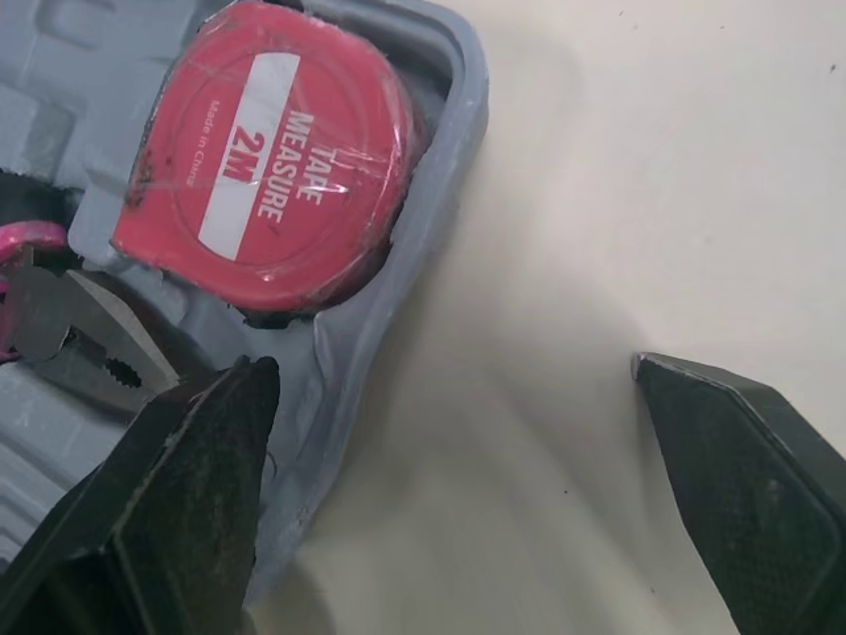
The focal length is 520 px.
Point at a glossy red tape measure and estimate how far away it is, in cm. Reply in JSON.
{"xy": [284, 173], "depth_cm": 8.4}
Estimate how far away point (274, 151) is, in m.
0.084
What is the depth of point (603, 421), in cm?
9.8
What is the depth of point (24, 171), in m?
0.121
